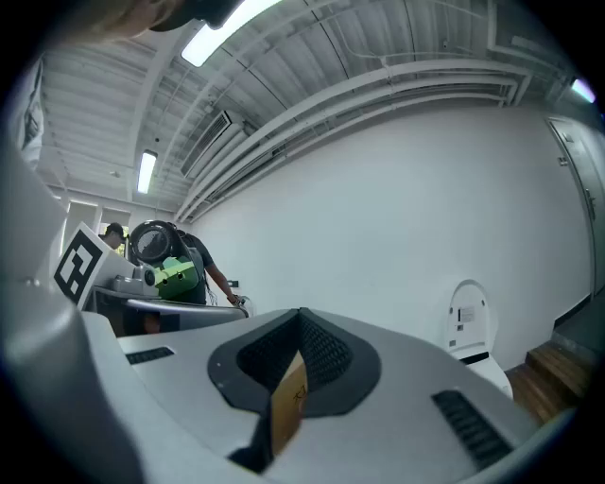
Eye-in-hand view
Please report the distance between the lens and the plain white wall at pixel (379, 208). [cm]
About 106.8 cm.
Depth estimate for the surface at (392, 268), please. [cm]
About 95.6 cm.
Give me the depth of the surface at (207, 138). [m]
About 1.315 m.
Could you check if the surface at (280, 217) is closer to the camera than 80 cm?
No.
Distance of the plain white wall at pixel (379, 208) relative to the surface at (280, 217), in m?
About 1.049 m.
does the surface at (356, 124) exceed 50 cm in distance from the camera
Yes.
